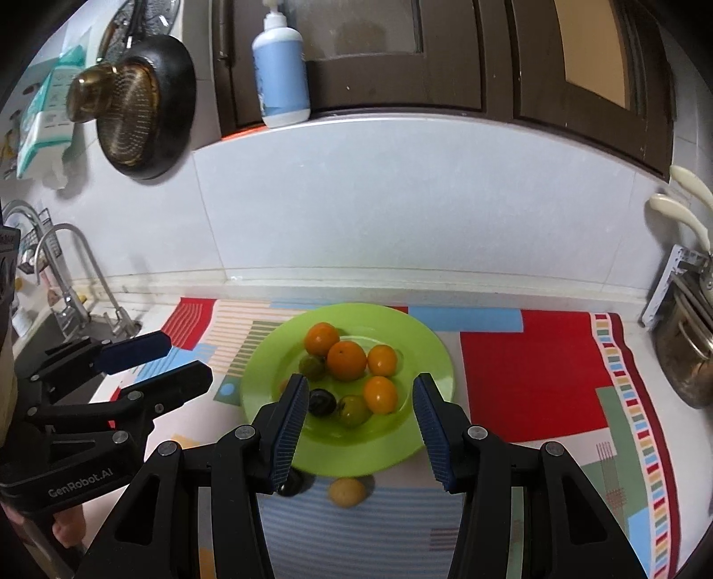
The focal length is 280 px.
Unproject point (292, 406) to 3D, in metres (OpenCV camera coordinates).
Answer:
(-0.026, 0.039, 0.098)

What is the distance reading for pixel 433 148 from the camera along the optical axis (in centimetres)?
24.4

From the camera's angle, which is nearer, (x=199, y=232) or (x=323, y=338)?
(x=323, y=338)

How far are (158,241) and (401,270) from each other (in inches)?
15.69

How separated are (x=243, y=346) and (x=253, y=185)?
20.6 centimetres

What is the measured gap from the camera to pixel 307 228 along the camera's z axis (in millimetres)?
325

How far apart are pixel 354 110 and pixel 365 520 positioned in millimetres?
430

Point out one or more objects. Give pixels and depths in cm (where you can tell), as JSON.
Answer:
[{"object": "small yellow-brown fruit", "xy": [346, 491], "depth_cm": 17.3}, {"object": "green plate", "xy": [427, 348], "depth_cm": 29.2}, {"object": "patterned mat", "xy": [534, 382], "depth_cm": 25.5}, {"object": "dark plum", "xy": [321, 402], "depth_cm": 23.5}, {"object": "dark pan", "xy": [133, 111]}, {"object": "blue bottle", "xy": [280, 67]}]

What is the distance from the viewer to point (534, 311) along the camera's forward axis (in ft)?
1.060

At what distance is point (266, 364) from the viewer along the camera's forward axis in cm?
28.9

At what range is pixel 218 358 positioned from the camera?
31.7cm

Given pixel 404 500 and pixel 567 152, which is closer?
pixel 404 500

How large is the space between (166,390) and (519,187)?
0.354 metres

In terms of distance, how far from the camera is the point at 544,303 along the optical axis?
31.7 cm

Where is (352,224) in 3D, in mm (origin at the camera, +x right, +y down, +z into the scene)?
(-10, -96, 314)

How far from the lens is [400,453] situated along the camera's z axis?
0.202m

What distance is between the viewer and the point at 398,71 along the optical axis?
9.48 inches

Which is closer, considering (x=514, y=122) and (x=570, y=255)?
(x=514, y=122)
